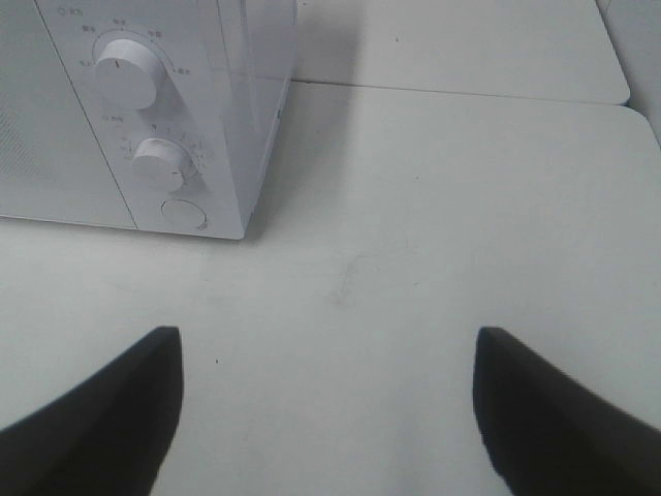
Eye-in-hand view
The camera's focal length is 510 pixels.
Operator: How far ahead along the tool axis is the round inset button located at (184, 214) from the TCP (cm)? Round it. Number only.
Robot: 29
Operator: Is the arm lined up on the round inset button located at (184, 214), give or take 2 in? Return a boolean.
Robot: false
